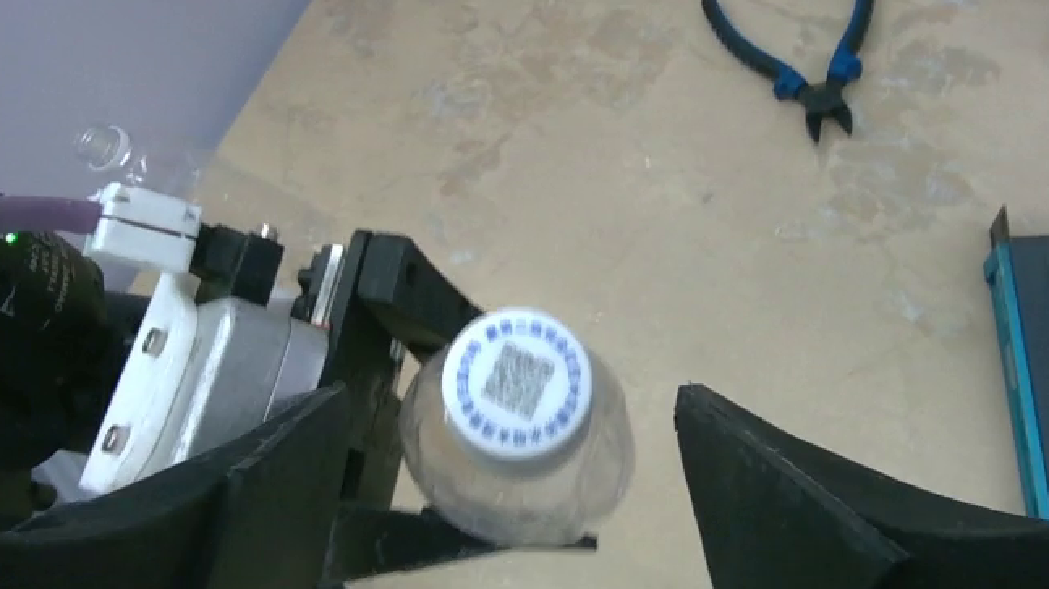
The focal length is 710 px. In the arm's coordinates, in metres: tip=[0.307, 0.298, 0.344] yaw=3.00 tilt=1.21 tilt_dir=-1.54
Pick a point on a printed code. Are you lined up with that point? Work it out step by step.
Printed code: at (522, 372)
Spot straight below the gripper: (511, 408)
Offset right in the picture ≈ 0.010 m
Offset up in the picture ≈ 0.003 m
Picture right, in the arm's axes = (cos(yaw), sin(yaw)) = (cos(3.00), sin(3.00)) = (-0.990, 0.141)
Picture up, in the arm's axes = (-sin(yaw), cos(yaw)) = (-0.141, -0.990)
Move = offset right × picture right + offset up × picture up = 0.010 × (-0.990, 0.141) + 0.003 × (-0.141, -0.990) = (-0.010, -0.002) m
Goal = tip + move = (0.307, 0.298) + (-0.010, -0.002) = (0.297, 0.296) m
Length of the move = √((-0.010)² + (-0.002)²) = 0.010 m
Lined up (within 0.02 m)? 0.010 < 0.02, so yes
